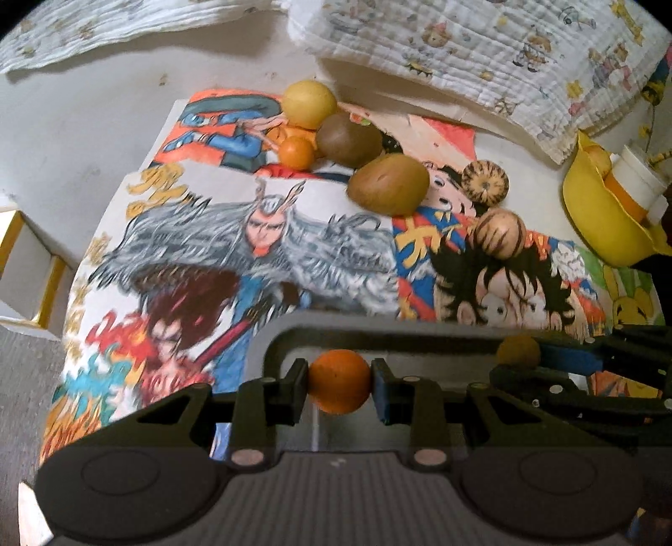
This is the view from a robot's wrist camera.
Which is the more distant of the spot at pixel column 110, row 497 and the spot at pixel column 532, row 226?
spot at pixel column 532, row 226
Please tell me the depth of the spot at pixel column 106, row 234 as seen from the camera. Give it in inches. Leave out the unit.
7.6
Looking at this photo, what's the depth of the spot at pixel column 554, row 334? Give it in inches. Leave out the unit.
9.2
